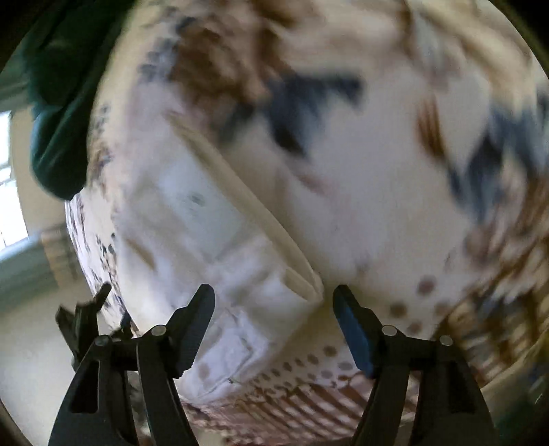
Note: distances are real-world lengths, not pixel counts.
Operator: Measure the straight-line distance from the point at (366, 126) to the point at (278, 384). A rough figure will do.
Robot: approx 24 cm
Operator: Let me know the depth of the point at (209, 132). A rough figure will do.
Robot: Roughly 15 cm.
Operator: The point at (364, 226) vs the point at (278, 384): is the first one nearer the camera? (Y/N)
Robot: Y
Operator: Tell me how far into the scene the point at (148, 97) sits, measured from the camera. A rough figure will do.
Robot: Maybe 18 cm.
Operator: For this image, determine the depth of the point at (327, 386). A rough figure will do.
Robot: It's about 15 cm away.
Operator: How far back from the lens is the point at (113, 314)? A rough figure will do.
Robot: That's 67 cm.
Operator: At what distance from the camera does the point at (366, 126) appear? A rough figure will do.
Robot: Maybe 9 cm.
